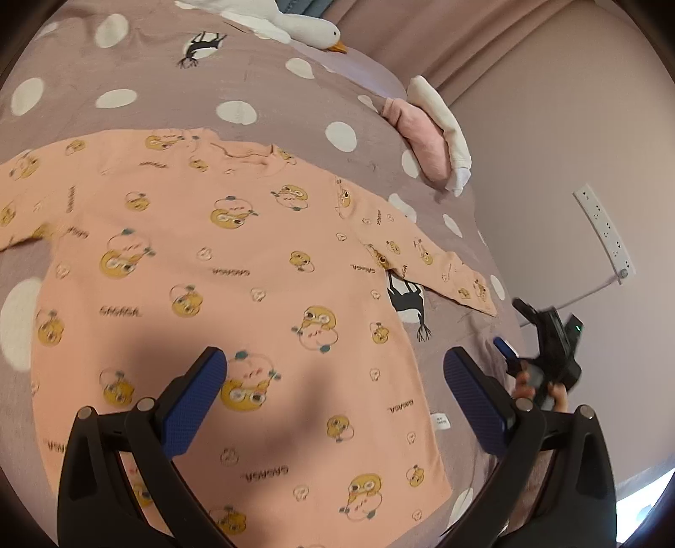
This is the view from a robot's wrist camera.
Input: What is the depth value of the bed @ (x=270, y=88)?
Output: 34.6 cm.
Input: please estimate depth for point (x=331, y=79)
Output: 44.2 cm.
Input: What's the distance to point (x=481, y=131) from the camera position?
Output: 106.1 cm.
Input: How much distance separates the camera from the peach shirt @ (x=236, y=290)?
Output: 19.7 cm.
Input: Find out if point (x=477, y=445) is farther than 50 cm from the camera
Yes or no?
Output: No.
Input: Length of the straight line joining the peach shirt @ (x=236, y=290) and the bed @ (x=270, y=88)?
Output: 36.5 cm.
